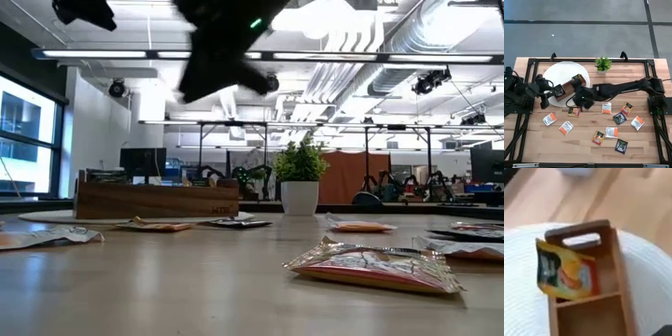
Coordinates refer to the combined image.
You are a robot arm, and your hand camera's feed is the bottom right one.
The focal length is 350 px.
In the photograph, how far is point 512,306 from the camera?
0.438 meters

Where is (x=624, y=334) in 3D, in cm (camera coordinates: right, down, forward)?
(3.8, 8.8, 37.0)

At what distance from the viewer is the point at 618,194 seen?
506 millimetres

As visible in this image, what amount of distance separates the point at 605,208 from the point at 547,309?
16.2cm

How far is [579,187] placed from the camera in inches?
20.83

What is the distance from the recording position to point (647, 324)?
14.91 inches

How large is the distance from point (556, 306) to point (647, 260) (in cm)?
12.8

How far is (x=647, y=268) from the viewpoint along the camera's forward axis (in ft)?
1.377

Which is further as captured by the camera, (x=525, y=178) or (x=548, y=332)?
(x=525, y=178)

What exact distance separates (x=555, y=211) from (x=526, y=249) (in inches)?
2.77

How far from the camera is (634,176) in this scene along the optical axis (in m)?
0.519

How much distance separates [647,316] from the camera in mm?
384

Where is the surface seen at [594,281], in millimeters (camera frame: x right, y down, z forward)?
(9, 34, 411)

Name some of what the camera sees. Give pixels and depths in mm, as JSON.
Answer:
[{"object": "orange sachet", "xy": [566, 268], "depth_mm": 395}]

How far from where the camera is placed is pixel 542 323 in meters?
0.416

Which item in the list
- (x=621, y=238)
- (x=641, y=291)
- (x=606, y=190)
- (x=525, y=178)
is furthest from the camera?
(x=525, y=178)

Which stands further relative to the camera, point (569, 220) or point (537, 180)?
point (537, 180)

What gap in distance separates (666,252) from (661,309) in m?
0.080
